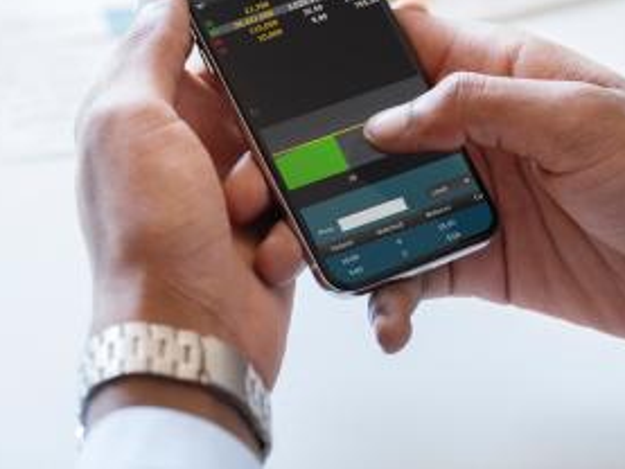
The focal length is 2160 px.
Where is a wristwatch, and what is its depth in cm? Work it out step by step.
Location: (177, 366)
Opposite edges: (86, 346), (267, 391)
Apparent size = √((267 - 86)² + (391 - 346)²) = 187 px
Physical size ≈ 6.4 cm
Distance from the camera = focal length × physical size / apparent size = 2160 × 6.4 / 187 = 73.9 cm
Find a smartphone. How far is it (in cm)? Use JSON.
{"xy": [323, 91], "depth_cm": 82.7}
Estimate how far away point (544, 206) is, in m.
0.851
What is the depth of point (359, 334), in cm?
83.3
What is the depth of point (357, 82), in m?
0.833
